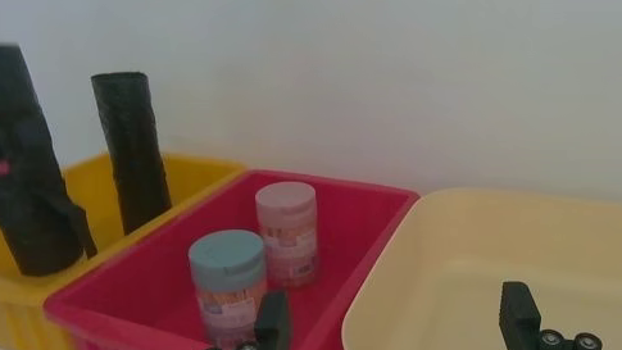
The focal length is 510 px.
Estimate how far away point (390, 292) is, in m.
0.35
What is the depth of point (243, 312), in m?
0.33
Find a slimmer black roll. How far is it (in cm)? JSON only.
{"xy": [131, 150], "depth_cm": 43.4}
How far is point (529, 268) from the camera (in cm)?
43.1
